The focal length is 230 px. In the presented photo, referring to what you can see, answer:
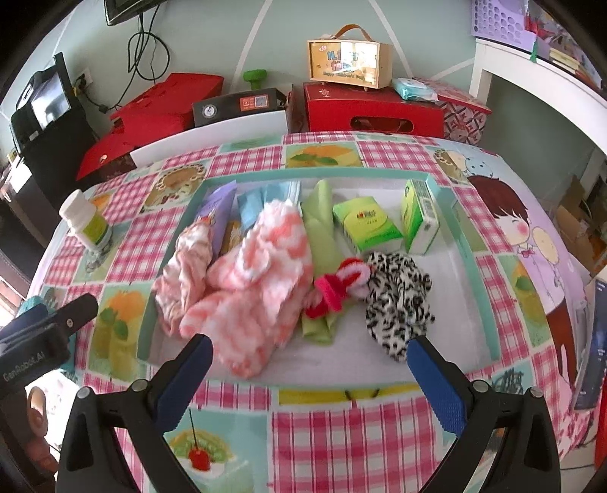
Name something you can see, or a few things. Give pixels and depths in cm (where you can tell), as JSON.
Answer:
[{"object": "black-and-white spotted plush", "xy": [399, 300], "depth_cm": 14.7}, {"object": "wooden-framed case", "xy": [349, 60]}, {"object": "white shelf", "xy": [539, 76]}, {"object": "pink-and-white fluffy cloth", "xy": [257, 273], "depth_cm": 14.2}, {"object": "green cloth", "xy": [320, 223], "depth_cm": 21.9}, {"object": "teal-rimmed shallow tray", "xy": [460, 242], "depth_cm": 19.2}]

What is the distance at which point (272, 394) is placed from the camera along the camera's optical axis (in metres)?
0.155

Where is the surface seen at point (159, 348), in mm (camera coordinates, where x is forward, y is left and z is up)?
(173, 136, -74)

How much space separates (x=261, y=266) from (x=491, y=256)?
0.245 m

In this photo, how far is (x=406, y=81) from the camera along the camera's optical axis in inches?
16.07

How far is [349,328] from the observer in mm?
178

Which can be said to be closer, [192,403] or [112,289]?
[192,403]

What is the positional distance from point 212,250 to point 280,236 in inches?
2.69

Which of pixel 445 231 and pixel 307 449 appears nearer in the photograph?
pixel 307 449

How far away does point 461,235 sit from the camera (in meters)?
0.191

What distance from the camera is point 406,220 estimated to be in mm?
211

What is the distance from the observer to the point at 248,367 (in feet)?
0.498

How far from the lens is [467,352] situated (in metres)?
0.153

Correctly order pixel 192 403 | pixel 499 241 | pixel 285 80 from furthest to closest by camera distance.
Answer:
1. pixel 285 80
2. pixel 499 241
3. pixel 192 403

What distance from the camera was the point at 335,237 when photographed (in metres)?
0.228

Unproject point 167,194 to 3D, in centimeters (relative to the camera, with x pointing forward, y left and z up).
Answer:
(31.3, 22.5, 11.7)

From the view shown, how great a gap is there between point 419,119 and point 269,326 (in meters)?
0.544

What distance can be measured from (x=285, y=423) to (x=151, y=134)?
1.978 feet
